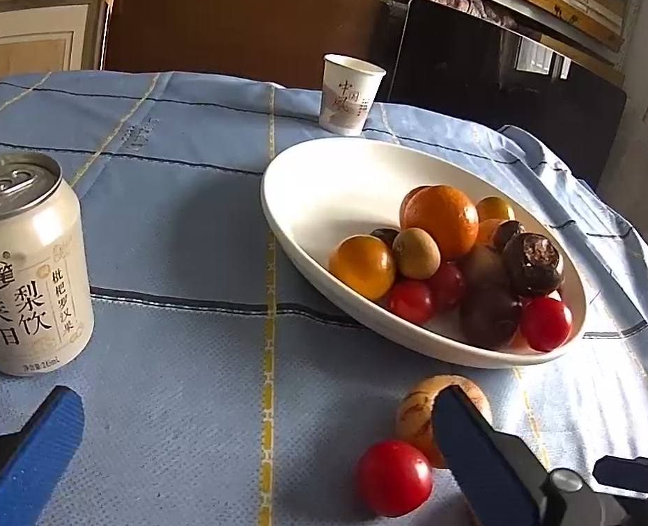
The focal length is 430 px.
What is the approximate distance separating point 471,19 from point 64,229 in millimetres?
1319

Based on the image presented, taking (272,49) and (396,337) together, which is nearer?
(396,337)

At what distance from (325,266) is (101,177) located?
19.2 cm

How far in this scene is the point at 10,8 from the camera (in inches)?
33.65

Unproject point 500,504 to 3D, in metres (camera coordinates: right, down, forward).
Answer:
(0.039, 0.049, 0.074)

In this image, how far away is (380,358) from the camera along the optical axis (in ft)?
0.756

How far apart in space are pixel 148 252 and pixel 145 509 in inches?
6.33

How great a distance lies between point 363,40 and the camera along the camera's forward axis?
117.5cm

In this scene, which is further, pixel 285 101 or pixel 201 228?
pixel 285 101

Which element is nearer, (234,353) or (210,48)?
(234,353)

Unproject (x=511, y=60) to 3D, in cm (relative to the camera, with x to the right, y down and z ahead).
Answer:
(62.5, -64.1, 117.4)

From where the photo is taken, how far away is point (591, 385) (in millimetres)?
260

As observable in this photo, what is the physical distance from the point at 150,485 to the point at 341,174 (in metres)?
0.284

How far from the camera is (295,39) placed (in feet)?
3.766

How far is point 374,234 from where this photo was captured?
0.894 feet

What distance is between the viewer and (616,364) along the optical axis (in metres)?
0.285

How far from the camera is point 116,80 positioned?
0.490 m

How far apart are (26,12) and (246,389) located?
1.327 m

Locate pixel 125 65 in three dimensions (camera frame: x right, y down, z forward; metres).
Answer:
(-0.567, -0.597, 1.077)

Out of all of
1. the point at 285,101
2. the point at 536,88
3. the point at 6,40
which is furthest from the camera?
the point at 536,88

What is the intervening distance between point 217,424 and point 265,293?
0.295 feet

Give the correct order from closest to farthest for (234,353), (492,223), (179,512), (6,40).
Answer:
1. (179,512)
2. (234,353)
3. (492,223)
4. (6,40)

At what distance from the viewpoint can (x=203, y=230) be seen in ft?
0.917
